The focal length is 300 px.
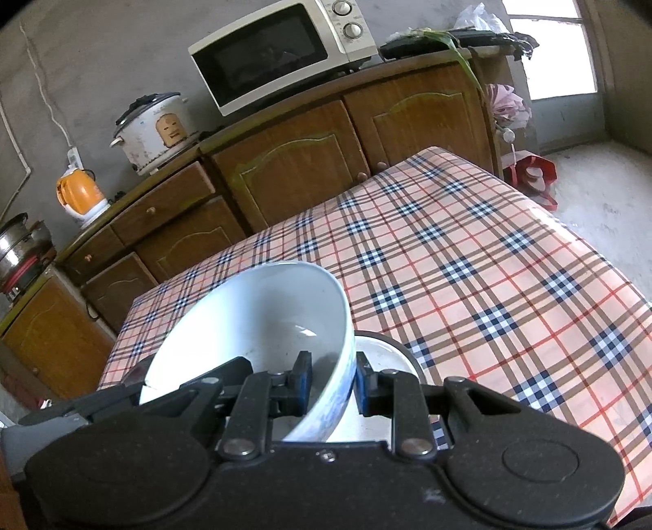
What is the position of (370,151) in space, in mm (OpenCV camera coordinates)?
(113, -350, 736)

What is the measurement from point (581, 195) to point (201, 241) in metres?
1.555

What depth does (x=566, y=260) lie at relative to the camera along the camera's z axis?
0.295 meters

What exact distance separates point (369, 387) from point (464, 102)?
0.842 metres

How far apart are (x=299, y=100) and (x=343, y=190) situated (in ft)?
0.885

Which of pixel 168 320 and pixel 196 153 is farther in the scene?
pixel 196 153

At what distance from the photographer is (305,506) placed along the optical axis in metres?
0.041

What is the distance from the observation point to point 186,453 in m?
0.051

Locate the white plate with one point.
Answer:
(383, 355)

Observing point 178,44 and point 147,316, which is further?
point 178,44

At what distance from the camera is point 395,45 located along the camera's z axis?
0.656 metres

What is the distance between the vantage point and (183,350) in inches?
6.37

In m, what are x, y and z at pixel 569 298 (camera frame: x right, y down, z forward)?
(0.274, 0.014, 0.264)

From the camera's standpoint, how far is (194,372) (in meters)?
0.161

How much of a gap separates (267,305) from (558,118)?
2014 millimetres

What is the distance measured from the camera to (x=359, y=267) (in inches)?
18.34

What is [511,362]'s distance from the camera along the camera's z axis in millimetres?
256

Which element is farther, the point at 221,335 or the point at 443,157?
the point at 443,157
